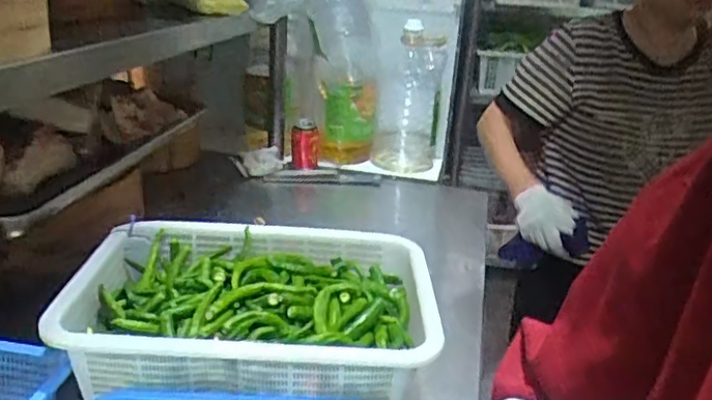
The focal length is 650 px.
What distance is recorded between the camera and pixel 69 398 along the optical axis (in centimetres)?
71.7

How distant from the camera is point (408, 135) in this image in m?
1.626

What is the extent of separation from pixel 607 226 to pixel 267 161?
0.783 meters

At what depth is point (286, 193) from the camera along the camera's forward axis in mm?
1561

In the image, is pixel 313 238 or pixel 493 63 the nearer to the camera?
pixel 313 238

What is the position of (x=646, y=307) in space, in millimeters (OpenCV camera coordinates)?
(140, 52, 313)

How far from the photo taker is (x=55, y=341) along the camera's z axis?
66.0cm

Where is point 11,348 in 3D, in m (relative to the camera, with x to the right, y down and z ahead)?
(-0.394, 0.170, 0.738)

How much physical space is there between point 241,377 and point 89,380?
17.5 centimetres

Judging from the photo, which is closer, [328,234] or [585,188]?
[328,234]

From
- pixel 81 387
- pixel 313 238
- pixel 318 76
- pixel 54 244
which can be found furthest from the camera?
pixel 318 76

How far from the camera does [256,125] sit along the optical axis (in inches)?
69.72

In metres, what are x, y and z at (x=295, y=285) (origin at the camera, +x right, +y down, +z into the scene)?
(-0.074, 0.105, 0.794)

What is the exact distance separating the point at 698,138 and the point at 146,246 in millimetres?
950

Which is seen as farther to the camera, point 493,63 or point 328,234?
point 493,63

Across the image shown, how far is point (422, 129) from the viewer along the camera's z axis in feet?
5.248

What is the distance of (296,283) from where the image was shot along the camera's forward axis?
2.625 feet

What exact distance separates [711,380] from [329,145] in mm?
1425

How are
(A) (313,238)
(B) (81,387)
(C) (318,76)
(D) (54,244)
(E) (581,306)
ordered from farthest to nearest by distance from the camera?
(C) (318,76) → (D) (54,244) → (A) (313,238) → (B) (81,387) → (E) (581,306)

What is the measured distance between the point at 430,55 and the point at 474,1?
76.5 centimetres

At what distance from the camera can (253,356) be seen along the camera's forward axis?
0.659 meters

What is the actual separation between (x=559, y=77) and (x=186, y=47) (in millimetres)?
725

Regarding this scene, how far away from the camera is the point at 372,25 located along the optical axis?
142.1 centimetres
